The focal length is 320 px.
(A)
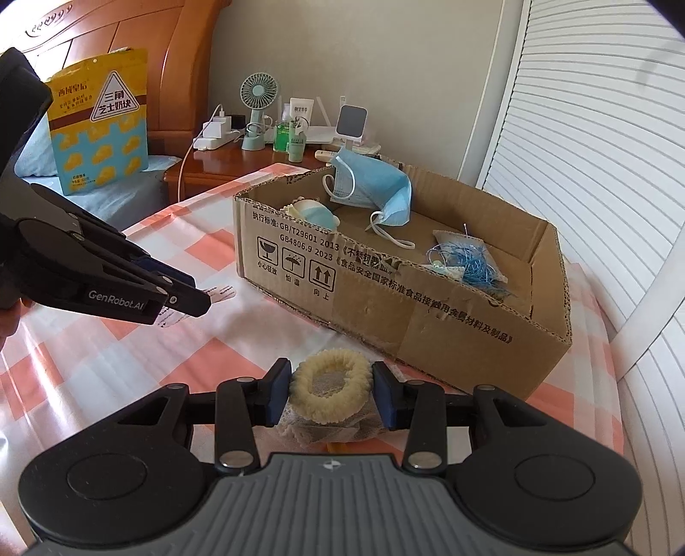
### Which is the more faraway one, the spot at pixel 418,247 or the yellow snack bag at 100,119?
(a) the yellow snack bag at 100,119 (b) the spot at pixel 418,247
a

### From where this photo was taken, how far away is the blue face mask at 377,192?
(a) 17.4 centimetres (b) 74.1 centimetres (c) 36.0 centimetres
c

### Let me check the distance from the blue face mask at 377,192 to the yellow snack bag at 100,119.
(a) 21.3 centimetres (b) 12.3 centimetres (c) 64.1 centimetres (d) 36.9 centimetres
c

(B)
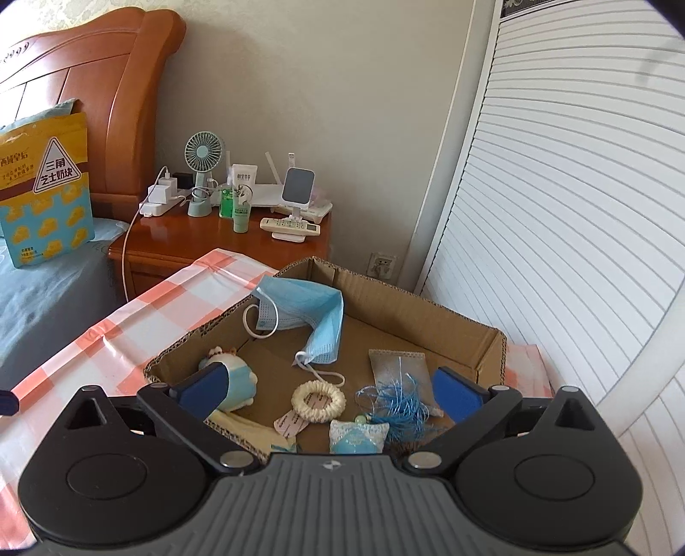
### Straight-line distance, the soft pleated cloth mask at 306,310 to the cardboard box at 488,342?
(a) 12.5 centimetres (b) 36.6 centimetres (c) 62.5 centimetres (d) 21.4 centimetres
d

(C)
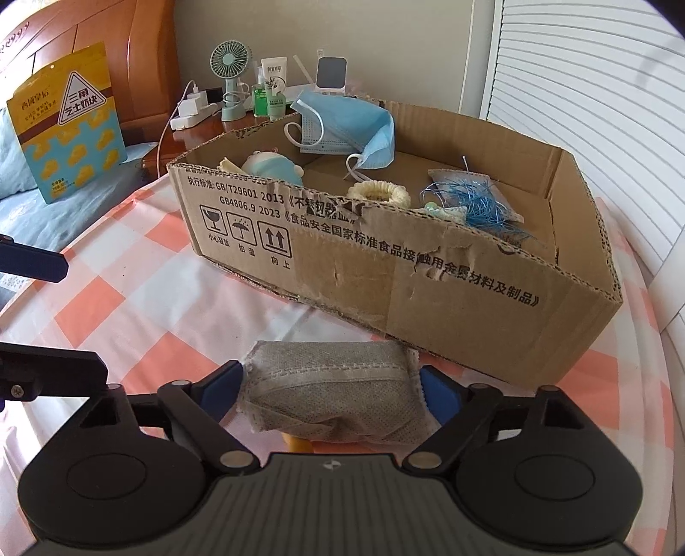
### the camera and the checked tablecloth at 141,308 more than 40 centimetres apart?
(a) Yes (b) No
b

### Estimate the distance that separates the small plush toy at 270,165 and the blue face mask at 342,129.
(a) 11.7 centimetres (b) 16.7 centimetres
a

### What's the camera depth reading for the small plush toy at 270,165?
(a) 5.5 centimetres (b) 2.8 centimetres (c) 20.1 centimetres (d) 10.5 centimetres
c

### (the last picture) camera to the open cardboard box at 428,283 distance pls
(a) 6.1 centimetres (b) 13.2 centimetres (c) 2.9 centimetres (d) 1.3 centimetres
b

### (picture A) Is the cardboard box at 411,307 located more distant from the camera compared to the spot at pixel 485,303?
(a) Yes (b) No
a

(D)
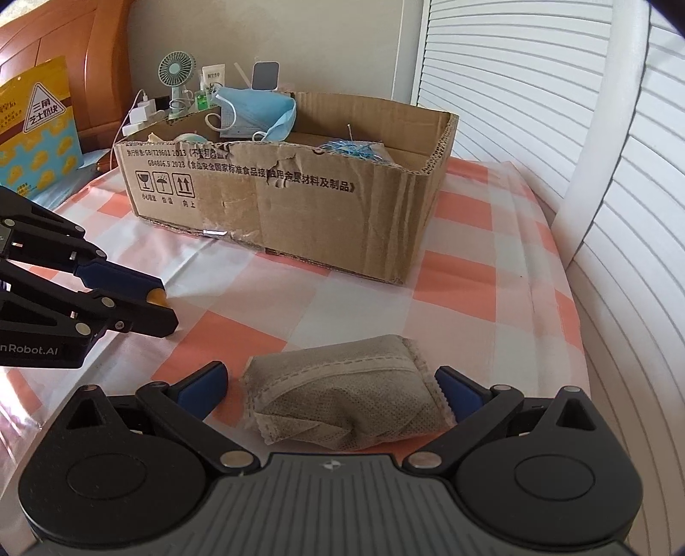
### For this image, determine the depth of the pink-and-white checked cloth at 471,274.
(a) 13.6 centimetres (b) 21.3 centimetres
b

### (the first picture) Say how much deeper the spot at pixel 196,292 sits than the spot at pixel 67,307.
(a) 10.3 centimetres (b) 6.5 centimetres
a

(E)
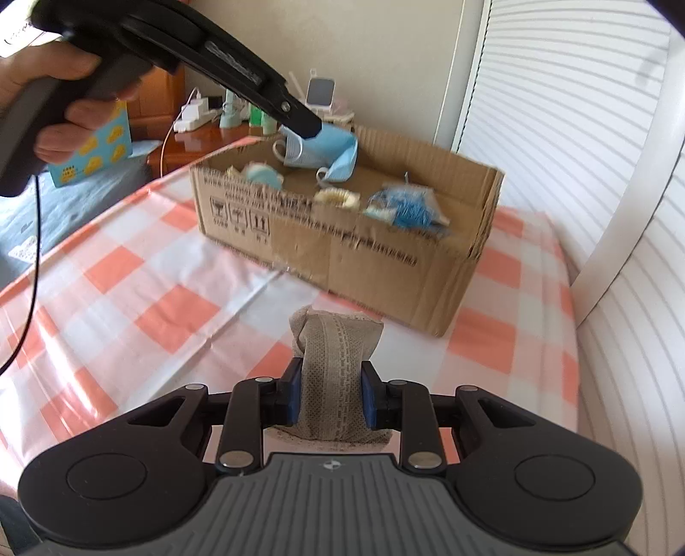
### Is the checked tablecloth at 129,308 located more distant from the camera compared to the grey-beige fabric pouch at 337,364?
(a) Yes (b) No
a

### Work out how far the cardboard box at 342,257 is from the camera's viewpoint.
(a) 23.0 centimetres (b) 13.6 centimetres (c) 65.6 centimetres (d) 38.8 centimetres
a

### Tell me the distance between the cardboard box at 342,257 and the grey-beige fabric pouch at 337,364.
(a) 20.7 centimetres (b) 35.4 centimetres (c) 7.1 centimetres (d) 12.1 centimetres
d

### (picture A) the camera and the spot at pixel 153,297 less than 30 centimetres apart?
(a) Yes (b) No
a

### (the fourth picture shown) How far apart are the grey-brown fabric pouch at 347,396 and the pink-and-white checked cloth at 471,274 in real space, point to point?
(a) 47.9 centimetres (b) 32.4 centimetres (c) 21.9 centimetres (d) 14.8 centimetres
d

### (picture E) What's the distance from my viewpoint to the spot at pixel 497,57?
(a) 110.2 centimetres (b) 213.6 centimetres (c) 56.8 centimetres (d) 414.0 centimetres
c

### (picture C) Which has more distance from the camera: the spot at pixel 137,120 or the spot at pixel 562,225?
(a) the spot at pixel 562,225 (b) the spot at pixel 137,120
b

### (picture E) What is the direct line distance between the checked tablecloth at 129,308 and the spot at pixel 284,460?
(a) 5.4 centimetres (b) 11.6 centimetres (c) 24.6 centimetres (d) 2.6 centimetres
c

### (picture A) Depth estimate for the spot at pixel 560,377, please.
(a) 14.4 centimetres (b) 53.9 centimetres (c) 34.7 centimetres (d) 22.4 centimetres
d

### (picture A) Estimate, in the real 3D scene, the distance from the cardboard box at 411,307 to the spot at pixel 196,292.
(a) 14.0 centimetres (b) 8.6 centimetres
a

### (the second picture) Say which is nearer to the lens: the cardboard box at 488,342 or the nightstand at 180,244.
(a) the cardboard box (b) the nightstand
a

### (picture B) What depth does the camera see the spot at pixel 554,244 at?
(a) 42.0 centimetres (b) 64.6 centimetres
a

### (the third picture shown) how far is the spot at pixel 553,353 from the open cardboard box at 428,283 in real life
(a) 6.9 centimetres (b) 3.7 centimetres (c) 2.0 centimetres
a

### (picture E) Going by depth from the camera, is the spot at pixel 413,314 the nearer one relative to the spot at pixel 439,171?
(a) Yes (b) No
a

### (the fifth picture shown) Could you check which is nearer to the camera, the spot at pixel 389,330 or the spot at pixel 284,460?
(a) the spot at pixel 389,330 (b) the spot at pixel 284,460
b

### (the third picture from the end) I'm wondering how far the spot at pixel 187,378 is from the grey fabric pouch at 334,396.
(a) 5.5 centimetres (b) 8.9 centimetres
b

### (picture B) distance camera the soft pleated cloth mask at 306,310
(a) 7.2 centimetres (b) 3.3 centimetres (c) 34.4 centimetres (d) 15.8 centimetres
c

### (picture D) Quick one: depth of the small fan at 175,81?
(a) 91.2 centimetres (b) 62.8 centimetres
b

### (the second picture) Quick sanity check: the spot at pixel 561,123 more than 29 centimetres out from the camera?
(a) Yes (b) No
a

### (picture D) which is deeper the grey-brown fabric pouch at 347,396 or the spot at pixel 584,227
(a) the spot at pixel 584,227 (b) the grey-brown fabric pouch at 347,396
a

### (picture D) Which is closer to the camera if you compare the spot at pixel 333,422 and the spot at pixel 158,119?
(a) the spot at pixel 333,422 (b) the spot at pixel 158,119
a

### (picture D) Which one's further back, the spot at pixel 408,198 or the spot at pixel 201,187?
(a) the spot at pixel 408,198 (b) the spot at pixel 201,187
b

